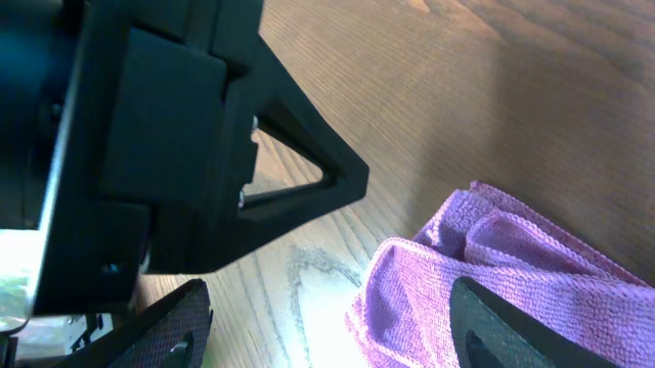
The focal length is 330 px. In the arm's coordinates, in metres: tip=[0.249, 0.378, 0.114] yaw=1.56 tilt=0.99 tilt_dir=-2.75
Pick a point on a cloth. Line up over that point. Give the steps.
Cloth: at (487, 240)
Where the gripper would land: (323, 304)
Gap right in the image ≈ 0.039 m
Gap up in the image ≈ 0.036 m
Image right, in the arm's axes = (cos(yaw), sin(yaw)) = (cos(1.56), sin(1.56)) = (0.011, 1.000)
Image up, in the arm's axes = (-sin(yaw), cos(yaw)) = (-1.000, 0.011)
Move = gap right · image right + gap up · image up = 0.039 · (0.011, 1.000) + 0.036 · (-1.000, 0.011) = (-0.036, 0.039) m
Goal = tip + move = (0.249, 0.378) + (-0.036, 0.039) = (0.213, 0.417) m
Distance to move = √((-0.036)² + 0.039²) = 0.053 m
Already lined up (within 0.02 m)? 0.053 ≥ 0.02, so no
